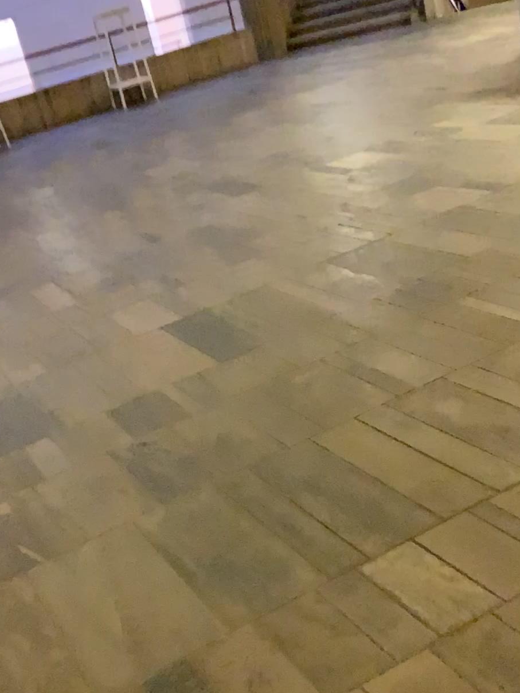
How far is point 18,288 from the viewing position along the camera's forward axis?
4681 mm

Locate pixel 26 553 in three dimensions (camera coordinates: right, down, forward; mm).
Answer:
(-598, 532, 2287)

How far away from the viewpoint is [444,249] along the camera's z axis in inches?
147

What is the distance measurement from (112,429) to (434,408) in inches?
39.6

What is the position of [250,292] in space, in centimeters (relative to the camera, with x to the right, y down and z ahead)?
(-4, -22, 380)

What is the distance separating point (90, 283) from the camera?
14.5 ft

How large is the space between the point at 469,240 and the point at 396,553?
2071mm

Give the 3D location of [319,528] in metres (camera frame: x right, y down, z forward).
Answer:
(0.14, 0.43, 2.13)

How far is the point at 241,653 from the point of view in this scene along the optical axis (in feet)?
5.86

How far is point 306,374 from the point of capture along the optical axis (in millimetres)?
2953

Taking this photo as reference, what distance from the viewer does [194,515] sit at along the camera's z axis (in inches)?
90.3

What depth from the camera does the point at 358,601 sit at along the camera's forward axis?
1859 mm

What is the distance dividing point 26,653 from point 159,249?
9.98 ft

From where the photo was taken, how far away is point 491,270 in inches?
134

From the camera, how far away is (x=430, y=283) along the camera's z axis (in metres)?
3.43
